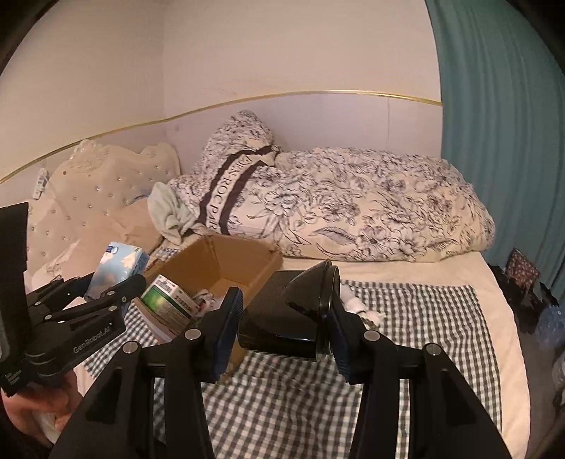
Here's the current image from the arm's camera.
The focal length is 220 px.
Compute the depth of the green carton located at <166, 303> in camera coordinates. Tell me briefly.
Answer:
Estimated at 34.4 centimeters.
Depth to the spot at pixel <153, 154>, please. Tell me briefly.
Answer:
It's roughly 142.9 centimeters from the lens.
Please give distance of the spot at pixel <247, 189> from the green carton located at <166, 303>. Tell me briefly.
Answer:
Roughly 45.2 centimeters in a straight line.
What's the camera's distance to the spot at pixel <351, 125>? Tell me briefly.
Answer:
That's 109.7 centimeters.
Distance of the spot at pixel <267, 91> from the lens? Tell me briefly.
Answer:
Close to 116.9 centimeters.
